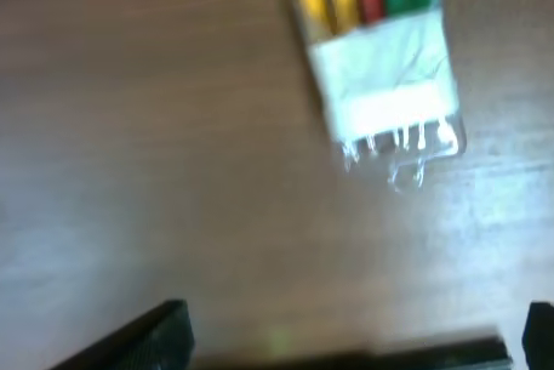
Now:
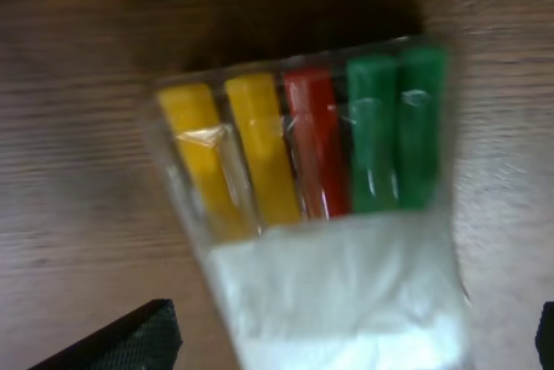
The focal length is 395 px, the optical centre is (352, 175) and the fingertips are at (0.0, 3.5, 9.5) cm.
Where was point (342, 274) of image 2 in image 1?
[389, 53]
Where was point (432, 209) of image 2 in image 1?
[431, 9]
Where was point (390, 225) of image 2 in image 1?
[411, 20]
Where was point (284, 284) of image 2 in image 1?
[360, 62]
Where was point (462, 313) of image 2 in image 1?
[453, 75]
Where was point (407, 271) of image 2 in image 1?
[421, 47]
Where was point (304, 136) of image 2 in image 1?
out of view
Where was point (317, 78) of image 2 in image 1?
out of view
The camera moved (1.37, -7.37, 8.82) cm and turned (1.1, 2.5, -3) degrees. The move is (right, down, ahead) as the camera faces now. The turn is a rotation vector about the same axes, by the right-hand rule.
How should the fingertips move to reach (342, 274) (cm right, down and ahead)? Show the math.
Match in image 1: (389, 53)
Lens distortion: small
With the camera's turn undone = (389, 53) rotated by (-1.1, -2.5, 3) degrees = (378, 63)
Disparity in y = 63 - 274 = -211 px
Pixels from centre = 63 - 175 = -112 px
Depth = (focal length × move down - pixels from centre × move ahead) / disparity = (395 × (-7.37) - (-112) × 8.82) / (-211) = (-2911.15 - (-987.84)) / (-211) = -1923.31 / (-211) = 9.1 cm
Right of the camera = (x - centre x) × depth / focal length = (342 - 352) × 9.1 / 395 = -0.2 cm
Down from the camera = (y - centre y) × depth / focal length = (274 - 175) × 9.1 / 395 = 2.3 cm
From the fingertips = (right, down, depth) - fingertips = (-0.2, 2.3, 9.1) - (0.0, 3.5, 9.5) = (-0.2, -1.2, -0.4) cm
Would the fingertips close on that exact spot? maybe
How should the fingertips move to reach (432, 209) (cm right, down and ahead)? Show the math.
Match in image 1: (431, 9)
Lens distortion: small
With the camera's turn undone = (431, 9) rotated by (-1.1, -2.5, 3) degrees = (421, 23)
Disparity in y = 23 - 209 = -186 px
Pixels from centre = 23 - 175 = -152 px
Depth = (focal length × move down - pixels from centre × move ahead) / disparity = (395 × (-7.37) - (-152) × 8.82) / (-186) = (-2911.15 - (-1340.64)) / (-186) = -1570.51 / (-186) = 8.4 cm
Right of the camera = (x - centre x) × depth / focal length = (432 - 352) × 8.4 / 395 = 1.7 cm
Down from the camera = (y - centre y) × depth / focal length = (209 - 175) × 8.4 / 395 = 0.7 cm
From the fingertips = (right, down, depth) - fingertips = (1.7, 0.7, 8.4) - (0.0, 3.5, 9.5) = (1.7, -2.8, -1.1) cm
Would the fingertips close on that exact spot? no
